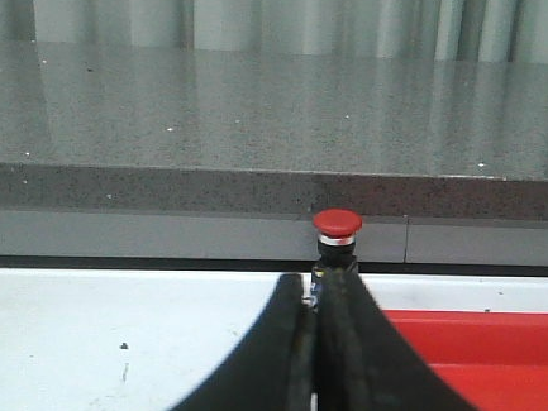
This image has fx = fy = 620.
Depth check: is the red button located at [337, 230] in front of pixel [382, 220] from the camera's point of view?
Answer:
yes
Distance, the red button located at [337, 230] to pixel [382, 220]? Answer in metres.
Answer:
The straight-line distance between the red button located at [337, 230] and pixel [382, 220] is 0.094 m.
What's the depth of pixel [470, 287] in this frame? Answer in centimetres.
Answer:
Seen from the camera, pixel [470, 287] lies at a depth of 53.6 cm.
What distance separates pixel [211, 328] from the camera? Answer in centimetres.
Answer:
The distance between the lens and pixel [211, 328] is 47.8 cm.
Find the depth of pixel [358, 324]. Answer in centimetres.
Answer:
The range from the camera to pixel [358, 324] is 9.7 cm.
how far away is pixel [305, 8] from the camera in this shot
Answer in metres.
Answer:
From where the picture was taken, pixel [305, 8] is about 1.079 m away.
